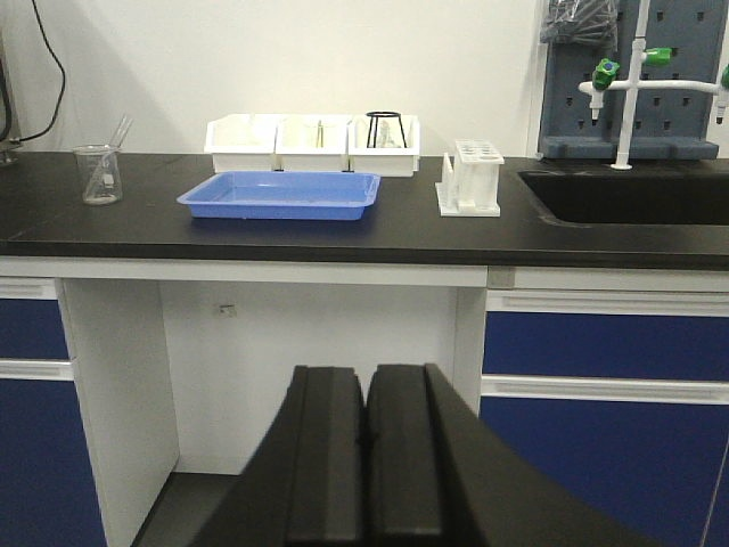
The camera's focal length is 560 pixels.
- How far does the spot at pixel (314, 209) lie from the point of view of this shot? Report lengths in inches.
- Approximately 34.8 inches.
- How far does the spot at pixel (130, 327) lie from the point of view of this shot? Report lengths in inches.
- Approximately 43.9 inches.
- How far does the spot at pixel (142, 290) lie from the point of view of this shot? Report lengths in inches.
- Approximately 45.6 inches.
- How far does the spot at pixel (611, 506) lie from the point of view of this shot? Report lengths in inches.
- Approximately 36.0 inches.
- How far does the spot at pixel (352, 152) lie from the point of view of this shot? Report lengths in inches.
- Approximately 46.9 inches.
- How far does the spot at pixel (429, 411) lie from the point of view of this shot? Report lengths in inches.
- Approximately 3.9 inches.
